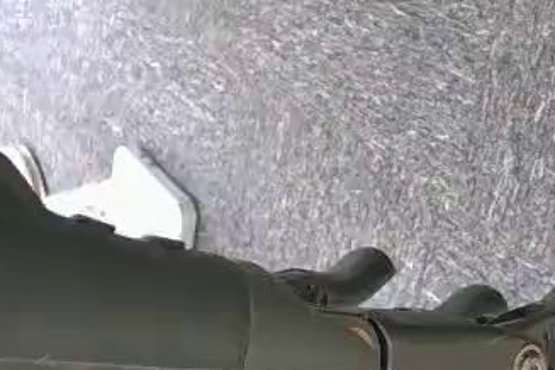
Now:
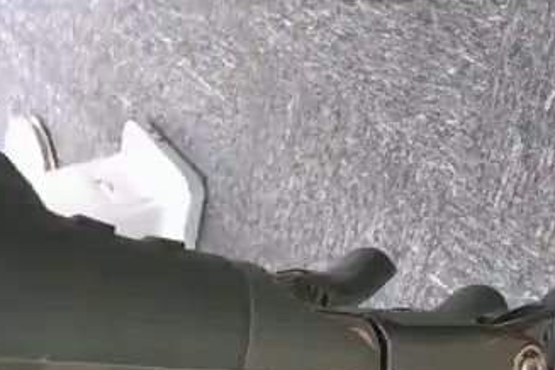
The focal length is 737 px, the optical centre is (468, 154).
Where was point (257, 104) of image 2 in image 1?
[247, 125]
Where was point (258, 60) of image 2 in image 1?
[248, 81]
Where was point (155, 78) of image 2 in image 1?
[144, 103]
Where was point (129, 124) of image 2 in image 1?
[120, 150]
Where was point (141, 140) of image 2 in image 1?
[132, 164]
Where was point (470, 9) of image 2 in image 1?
[458, 24]
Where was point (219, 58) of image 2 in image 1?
[208, 81]
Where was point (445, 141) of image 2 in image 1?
[436, 156]
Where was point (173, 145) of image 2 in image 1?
[164, 169]
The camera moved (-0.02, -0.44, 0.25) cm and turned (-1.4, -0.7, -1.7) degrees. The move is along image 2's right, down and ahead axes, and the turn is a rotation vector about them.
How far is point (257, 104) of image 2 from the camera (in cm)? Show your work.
In image 1: (247, 125)
Lens distortion: small
Without the rotation = (247, 125) rotated by (1.4, 0.7, 1.7) degrees = (258, 101)
Shift in y = 101 - 104 = -3 px, too small to triangulate
Estimated depth: about 98.5 cm
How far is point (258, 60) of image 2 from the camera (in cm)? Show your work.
In image 1: (248, 81)
Lens distortion: small
Without the rotation = (248, 81) rotated by (1.4, 0.7, 1.7) degrees = (260, 57)
Shift in y = 57 - 60 = -3 px, too small to triangulate
Estimated depth: about 97.3 cm
